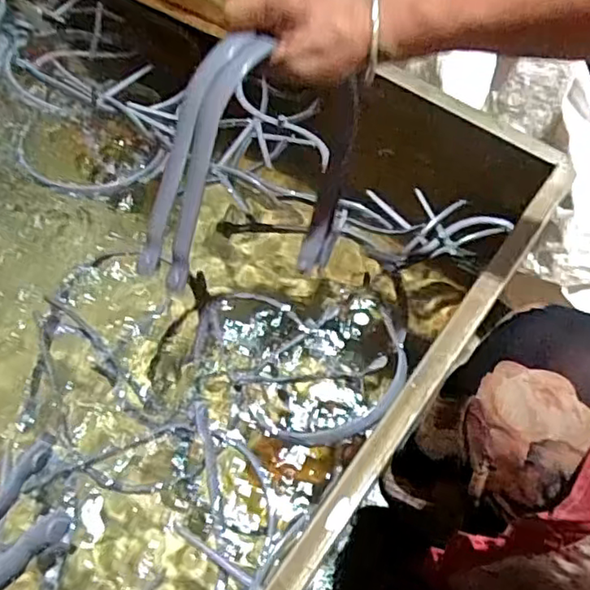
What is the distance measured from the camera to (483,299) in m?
0.526

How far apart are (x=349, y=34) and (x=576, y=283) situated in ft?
1.313

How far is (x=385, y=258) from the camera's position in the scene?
0.644 m

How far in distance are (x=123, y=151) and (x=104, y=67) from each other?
6.53 inches

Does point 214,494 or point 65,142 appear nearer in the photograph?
point 214,494

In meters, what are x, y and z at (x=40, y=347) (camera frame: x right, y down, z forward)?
(-0.242, 0.050, 0.588)

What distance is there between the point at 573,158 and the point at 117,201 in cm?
47.1

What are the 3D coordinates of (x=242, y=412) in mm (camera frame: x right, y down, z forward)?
(-47, 105, 556)

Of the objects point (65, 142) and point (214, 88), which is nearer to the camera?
point (214, 88)

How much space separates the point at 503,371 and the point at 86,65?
2.259 feet

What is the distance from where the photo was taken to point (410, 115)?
0.664 metres

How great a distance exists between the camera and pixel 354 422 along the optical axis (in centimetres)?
55.2

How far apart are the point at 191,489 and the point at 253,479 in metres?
0.053

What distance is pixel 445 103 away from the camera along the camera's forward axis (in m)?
0.638

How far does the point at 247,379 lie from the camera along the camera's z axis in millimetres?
573

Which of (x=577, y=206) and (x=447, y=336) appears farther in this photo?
(x=577, y=206)

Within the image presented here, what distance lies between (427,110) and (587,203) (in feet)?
0.616

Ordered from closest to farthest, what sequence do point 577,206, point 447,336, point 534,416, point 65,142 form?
point 534,416
point 447,336
point 577,206
point 65,142

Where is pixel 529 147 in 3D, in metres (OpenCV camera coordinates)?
(0.233, -0.147, 0.616)

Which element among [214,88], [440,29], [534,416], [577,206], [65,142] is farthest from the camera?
[65,142]

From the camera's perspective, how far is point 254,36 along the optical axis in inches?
16.78

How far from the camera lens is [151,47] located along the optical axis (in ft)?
2.853

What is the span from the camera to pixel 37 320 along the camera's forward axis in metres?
0.594
